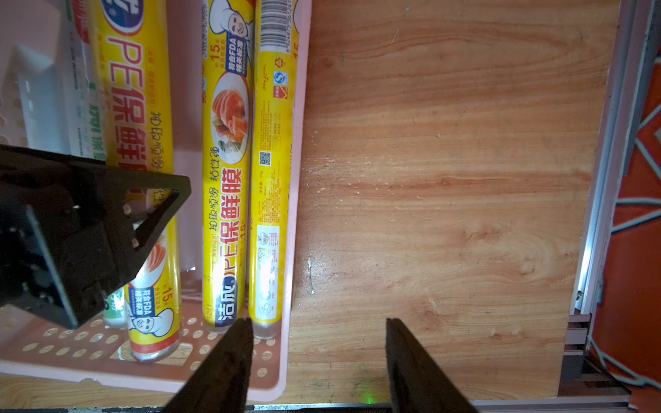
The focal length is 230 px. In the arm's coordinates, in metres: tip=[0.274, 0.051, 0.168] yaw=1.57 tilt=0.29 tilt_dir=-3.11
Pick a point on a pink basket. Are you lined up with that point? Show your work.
Pink basket: pixel (76, 355)
Spot straight below the gripper: (327, 226)
Gap right in the picture ≈ -0.223 m
Gap up in the picture ≈ -0.095 m
Picture right, in the arm's axes = (cos(yaw), sin(yaw)) = (cos(1.57), sin(1.57)) = (0.001, 1.000)
Picture up, in the arm's axes = (-sin(yaw), cos(yaw)) = (-1.000, 0.001)
Move = gap right * picture right + gap up * picture up = -0.223 * (0.001, 1.000) + (-0.095) * (-1.000, 0.001) = (0.095, -0.223) m
Goal = tip + move = (0.274, 0.051) + (0.095, -0.223) = (0.369, -0.172) m
Distance to move = sqrt(0.095^2 + (-0.223)^2) = 0.242 m
Lined up (within 0.02 m)? 0.242 >= 0.02, so no
